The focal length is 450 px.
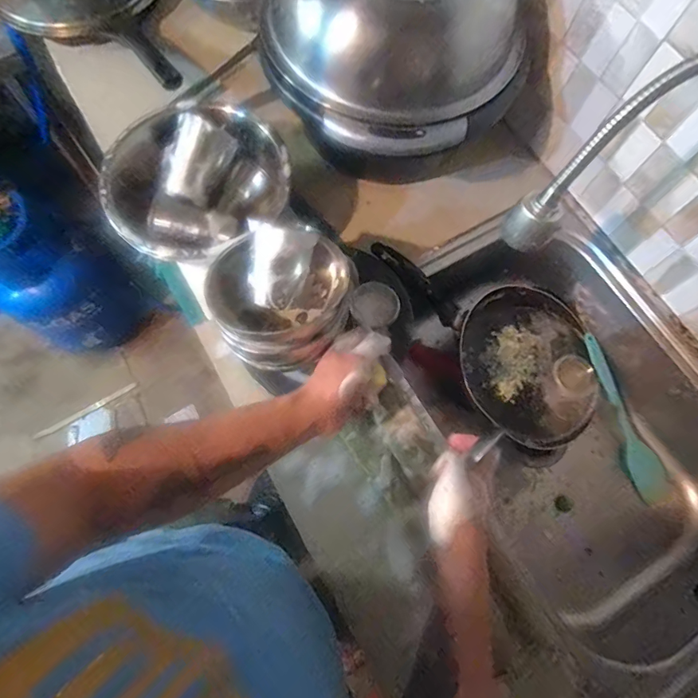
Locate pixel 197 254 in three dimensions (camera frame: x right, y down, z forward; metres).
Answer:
(-0.183, -0.114, 0.543)

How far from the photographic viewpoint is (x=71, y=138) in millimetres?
1337

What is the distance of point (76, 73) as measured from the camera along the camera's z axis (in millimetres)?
803

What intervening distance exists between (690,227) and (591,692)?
55.4 cm

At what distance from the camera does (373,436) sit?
0.561 meters

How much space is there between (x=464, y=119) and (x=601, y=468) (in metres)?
0.571

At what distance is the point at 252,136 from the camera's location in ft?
2.014

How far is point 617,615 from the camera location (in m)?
0.609

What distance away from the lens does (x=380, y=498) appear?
0.545m

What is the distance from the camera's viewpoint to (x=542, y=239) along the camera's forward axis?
467 millimetres

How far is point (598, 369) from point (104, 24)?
3.275 feet

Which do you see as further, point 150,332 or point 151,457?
point 150,332

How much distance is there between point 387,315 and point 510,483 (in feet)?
1.121

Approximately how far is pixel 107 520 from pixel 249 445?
126mm

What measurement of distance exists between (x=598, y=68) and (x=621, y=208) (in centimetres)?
18.2

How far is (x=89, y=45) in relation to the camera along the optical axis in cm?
77.2

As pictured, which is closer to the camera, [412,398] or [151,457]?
[151,457]

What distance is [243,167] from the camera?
2.019 ft

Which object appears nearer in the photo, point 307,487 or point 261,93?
point 307,487

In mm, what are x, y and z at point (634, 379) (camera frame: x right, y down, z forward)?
(441, 47, 694)

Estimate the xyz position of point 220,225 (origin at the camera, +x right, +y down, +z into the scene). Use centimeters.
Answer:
(-16.4, -15.8, 57.3)

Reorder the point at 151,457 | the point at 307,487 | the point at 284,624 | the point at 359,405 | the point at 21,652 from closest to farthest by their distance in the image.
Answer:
the point at 21,652, the point at 151,457, the point at 284,624, the point at 359,405, the point at 307,487

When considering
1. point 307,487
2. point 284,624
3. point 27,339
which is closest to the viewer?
point 284,624
